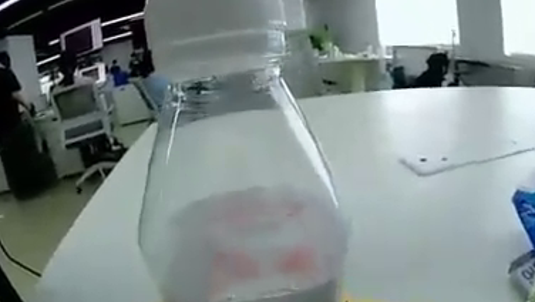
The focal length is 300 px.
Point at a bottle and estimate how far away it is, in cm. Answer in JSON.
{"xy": [242, 225], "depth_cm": 6.6}
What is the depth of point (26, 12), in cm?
363.1
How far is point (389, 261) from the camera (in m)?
0.217
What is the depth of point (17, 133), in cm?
241.1
